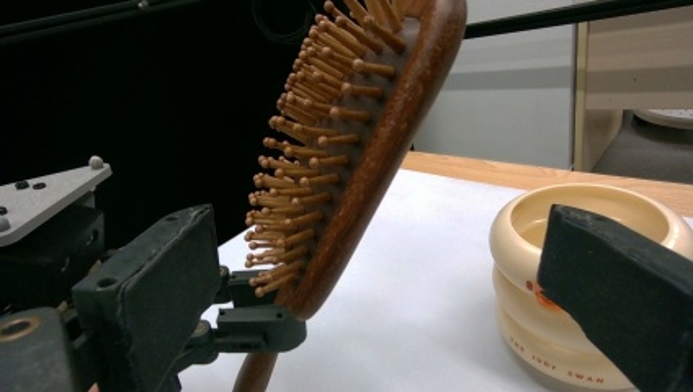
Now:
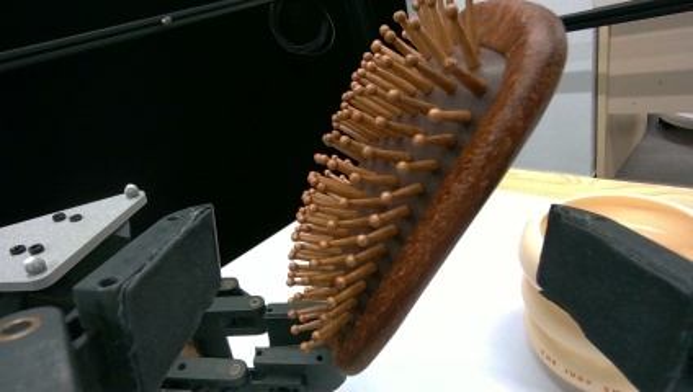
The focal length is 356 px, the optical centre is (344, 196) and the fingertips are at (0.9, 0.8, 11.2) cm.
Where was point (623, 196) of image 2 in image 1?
[592, 187]
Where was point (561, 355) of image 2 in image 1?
[529, 342]
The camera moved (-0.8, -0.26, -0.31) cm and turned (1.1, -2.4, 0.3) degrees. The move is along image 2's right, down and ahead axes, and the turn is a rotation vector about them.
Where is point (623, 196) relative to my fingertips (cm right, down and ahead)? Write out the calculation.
Same point in image 1: (592, 187)
Lens distortion: small
Corrected for the turn = (592, 187) rotated by (-1.1, 2.4, -0.3) degrees = (615, 192)
Shift in x = 615 - 623 = -8 px, too small to triangulate
Depth by eye ≈ 22.6 cm
Right of the camera ≈ 17.9 cm
Down from the camera ≈ 0.0 cm
From the fingertips = (right, down, depth) - fingertips = (17.9, 0.0, 22.6) - (0.9, 0.8, 11.2) = (17.0, -0.8, 11.4) cm
Between the fingers? no
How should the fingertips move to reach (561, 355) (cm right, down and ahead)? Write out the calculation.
Same point in image 1: (529, 342)
Lens distortion: small
Corrected for the turn = (529, 342) rotated by (-1.1, 2.4, -0.3) degrees = (551, 353)
Shift in x = 551 - 561 = -10 px
Pixels from centre = 551 - 344 = 207 px
Depth = (focal length * move right - pixels from centre * move ahead) / shift = (356 * (-0.8) - 207 * (-0.31)) / (-10) = (-284.8 - (-64.17)) / (-10) = -220.63 / (-10) = 22.1 cm
Right of the camera ≈ 13.6 cm
Down from the camera ≈ 10.0 cm
From the fingertips = (right, down, depth) - fingertips = (13.6, 10.0, 22.1) - (0.9, 0.8, 11.2) = (12.7, 9.2, 10.9) cm
Between the fingers? no
